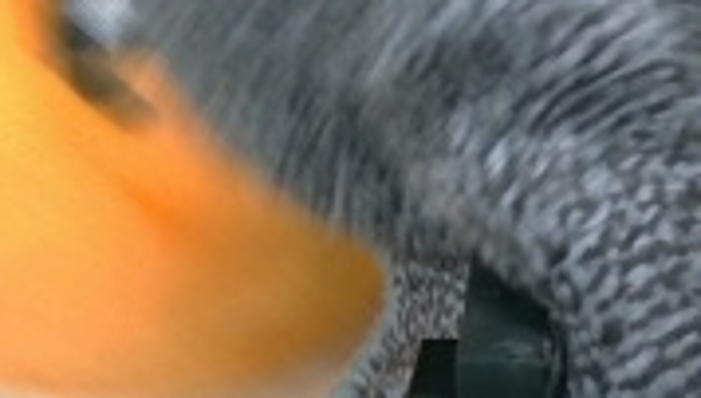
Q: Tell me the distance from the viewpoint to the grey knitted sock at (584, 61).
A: 79 mm.
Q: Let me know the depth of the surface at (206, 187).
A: 151 mm.
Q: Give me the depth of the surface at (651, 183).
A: 76 mm.
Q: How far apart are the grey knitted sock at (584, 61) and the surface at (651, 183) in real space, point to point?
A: 13 mm.
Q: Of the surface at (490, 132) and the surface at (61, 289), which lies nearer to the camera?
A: The surface at (490, 132).
